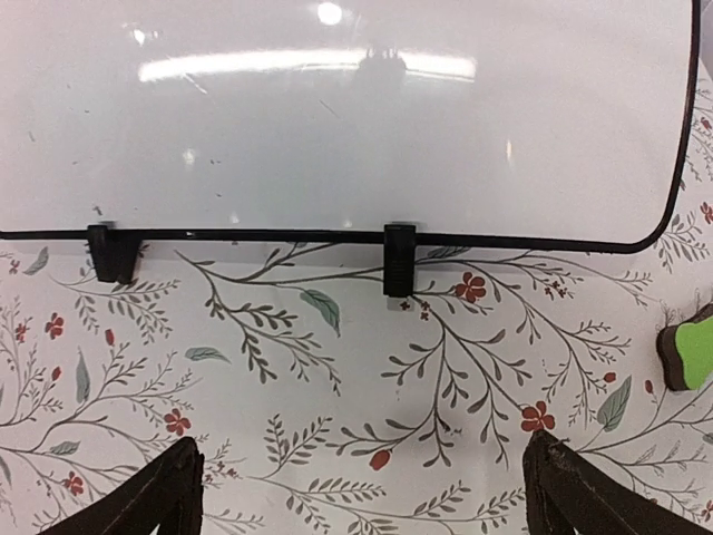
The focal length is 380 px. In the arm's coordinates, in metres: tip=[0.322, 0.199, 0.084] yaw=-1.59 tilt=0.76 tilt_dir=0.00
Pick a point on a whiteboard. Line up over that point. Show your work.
Whiteboard: pixel (504, 117)
Where the gripper would land: (366, 431)
Error right in the picture ≈ 0.057 m
Error up in the picture ≈ 0.114 m
Picture right, in the arm's axes = (cos(yaw), sin(yaw)) = (cos(-1.59), sin(-1.59)) = (-0.019, -1.000)
Picture up, in the arm's axes = (-sin(yaw), cos(yaw)) = (1.000, -0.019)
Move = error right · picture right + error up · picture up = 0.057 · (-0.019, -1.000) + 0.114 · (1.000, -0.019) = (0.113, -0.059) m
Goal = tip + move = (0.322, 0.199) + (0.113, -0.059) = (0.435, 0.140) m
Distance to move = √(0.113² + (-0.059)²) = 0.127 m
Already lined up (within 0.02 m)? 0.127 ≥ 0.02, so no
